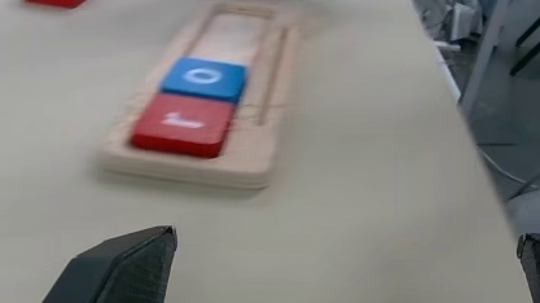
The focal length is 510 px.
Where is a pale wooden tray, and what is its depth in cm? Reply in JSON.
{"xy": [254, 36], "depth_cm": 26.0}
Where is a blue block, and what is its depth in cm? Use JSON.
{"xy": [194, 77], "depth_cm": 20.3}
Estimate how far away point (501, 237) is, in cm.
16.1
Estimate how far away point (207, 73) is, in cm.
20.7
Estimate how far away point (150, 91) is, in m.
0.199
